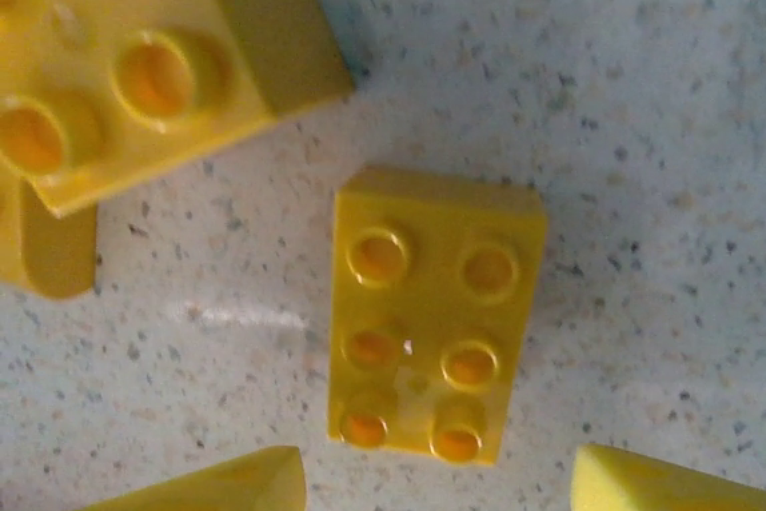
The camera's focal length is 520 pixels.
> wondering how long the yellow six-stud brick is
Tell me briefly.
The true length of the yellow six-stud brick, not its pixel size, is 2.0 in.
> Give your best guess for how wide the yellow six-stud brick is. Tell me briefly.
The yellow six-stud brick is roughly 1.2 in across.
